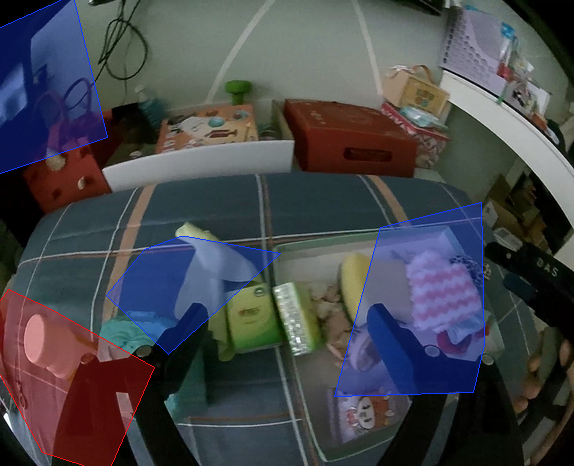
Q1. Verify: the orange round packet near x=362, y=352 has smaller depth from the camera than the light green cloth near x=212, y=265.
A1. yes

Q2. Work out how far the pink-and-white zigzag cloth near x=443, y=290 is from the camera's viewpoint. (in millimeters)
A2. 186mm

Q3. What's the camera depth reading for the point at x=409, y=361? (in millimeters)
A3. 66mm

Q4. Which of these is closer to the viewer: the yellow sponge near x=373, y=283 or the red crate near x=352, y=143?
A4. the yellow sponge

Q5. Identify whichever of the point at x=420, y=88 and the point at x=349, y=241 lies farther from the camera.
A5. the point at x=420, y=88

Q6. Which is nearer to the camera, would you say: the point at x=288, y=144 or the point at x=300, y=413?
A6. the point at x=300, y=413

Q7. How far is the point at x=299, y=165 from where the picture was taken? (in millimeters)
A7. 529mm

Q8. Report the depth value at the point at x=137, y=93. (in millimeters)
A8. 414mm

